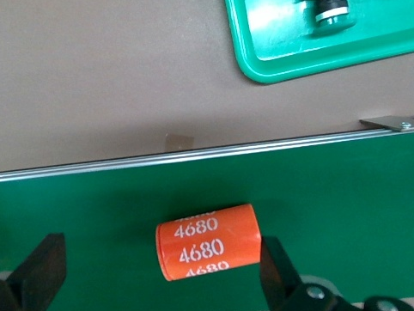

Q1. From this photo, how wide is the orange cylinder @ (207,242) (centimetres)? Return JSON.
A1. {"estimate_cm": 4.4}

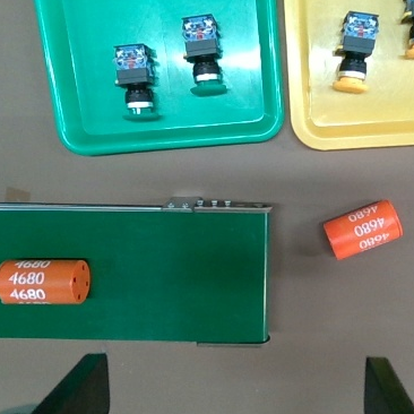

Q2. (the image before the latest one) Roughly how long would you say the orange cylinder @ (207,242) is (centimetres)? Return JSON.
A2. {"estimate_cm": 7.9}

